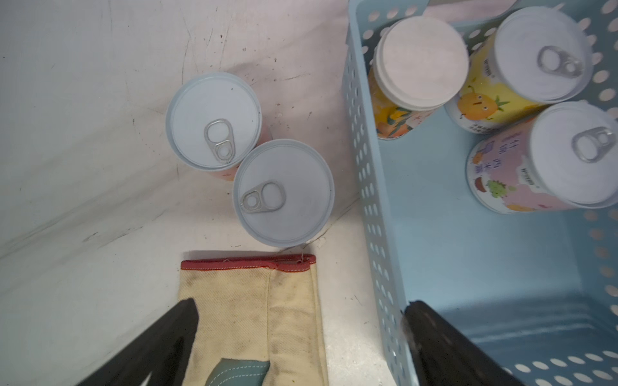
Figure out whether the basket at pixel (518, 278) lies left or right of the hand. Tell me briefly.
With the gripper as reference, the basket at pixel (518, 278) sits to the right.
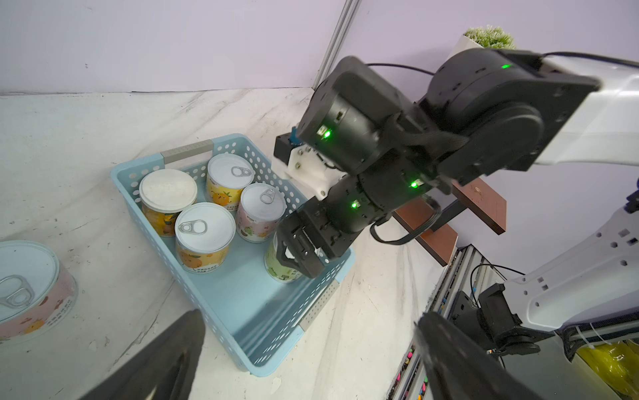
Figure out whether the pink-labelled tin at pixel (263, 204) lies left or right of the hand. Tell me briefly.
With the gripper as reference, the pink-labelled tin at pixel (263, 204) sits to the left.
